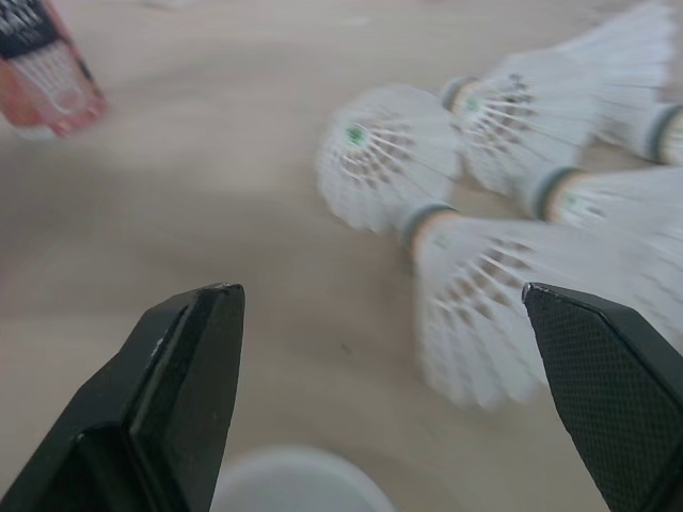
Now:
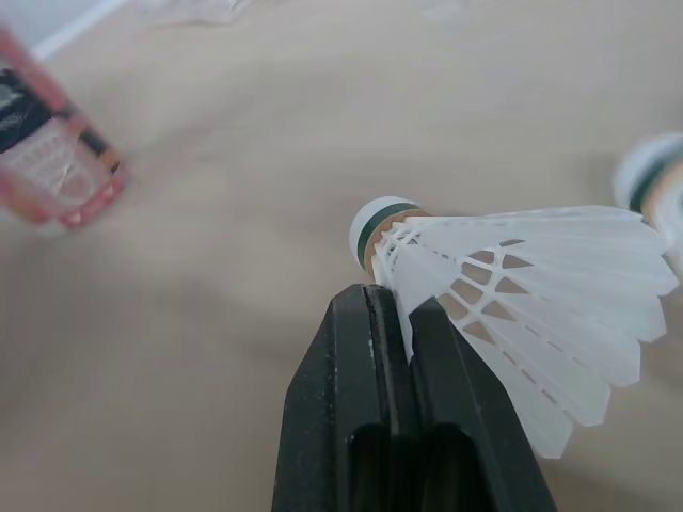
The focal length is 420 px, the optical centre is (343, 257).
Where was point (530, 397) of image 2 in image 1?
[390, 174]
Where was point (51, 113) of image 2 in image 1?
[57, 36]
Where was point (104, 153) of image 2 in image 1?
[91, 79]
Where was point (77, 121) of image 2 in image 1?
[74, 49]
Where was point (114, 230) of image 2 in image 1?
[97, 137]
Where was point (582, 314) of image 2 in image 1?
[416, 140]
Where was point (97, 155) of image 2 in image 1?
[87, 78]
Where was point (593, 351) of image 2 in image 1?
[420, 155]
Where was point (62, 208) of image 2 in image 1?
[54, 113]
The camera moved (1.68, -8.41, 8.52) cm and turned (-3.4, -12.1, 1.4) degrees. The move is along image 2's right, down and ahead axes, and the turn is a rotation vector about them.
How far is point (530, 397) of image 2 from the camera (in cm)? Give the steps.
Match in image 1: (390, 174)
Lens distortion: small
With the camera's turn undone = (390, 174) rotated by (3.4, 12.1, -1.4) degrees = (482, 141)
Parallax in y = 141 - 397 = -256 px
Pixels from centre = 141 - 257 = -116 px
Depth = (focal length * move down - pixels from centre * move ahead) / parallax = (420 * (-8.41) - (-116) * 8.52) / (-256) = (-3532.2 - (-988.32)) / (-256) = -2543.88 / (-256) = 9.9 cm
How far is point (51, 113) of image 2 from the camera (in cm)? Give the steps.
Match in image 1: (57, 36)
Lens distortion: small
With the camera's turn undone = (57, 36) rotated by (3.4, 12.1, -1.4) degrees = (161, 36)
Parallax in x = 161 - 51 = 110 px
Pixels from centre = 161 - 343 = -182 px
Depth = (focal length * move right - pixels from centre * move ahead) / parallax = (420 * 1.68 - (-182) * 8.52) / 110 = (705.6 - (-1550.64)) / 110 = 2256.24 / 110 = 20.5 cm
